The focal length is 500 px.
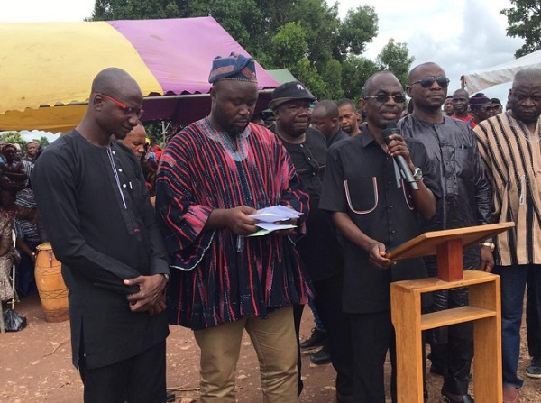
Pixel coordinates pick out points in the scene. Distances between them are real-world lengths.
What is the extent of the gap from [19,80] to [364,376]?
172 inches

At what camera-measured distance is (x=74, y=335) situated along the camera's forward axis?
7.45 ft

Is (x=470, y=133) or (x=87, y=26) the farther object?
(x=87, y=26)

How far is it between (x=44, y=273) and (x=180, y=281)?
156 inches

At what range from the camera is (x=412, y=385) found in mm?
2330

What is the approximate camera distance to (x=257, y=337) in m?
2.66

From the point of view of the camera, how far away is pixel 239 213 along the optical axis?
2377mm

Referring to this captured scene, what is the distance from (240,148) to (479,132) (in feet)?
5.67

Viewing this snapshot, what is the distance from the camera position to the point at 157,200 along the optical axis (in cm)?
255

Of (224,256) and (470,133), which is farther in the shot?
(470,133)

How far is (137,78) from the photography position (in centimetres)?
536

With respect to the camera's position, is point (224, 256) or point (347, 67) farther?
point (347, 67)

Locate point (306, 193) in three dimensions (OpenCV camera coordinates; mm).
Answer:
(204, -46, 2885)

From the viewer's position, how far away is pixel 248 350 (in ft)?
15.5

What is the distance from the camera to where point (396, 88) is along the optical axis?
271 cm

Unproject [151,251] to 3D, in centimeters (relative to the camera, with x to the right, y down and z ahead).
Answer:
(-58, 25, 247)

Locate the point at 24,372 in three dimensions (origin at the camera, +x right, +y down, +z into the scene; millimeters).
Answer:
(-2264, 1578, 4648)

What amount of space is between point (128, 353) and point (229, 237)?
72 cm

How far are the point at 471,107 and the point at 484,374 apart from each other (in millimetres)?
6273

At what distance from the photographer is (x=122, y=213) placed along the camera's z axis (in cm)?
235

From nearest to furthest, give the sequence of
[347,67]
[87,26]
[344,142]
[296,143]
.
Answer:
[344,142], [296,143], [87,26], [347,67]

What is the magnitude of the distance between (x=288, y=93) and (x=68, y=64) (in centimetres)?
289

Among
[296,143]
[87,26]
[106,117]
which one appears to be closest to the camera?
[106,117]
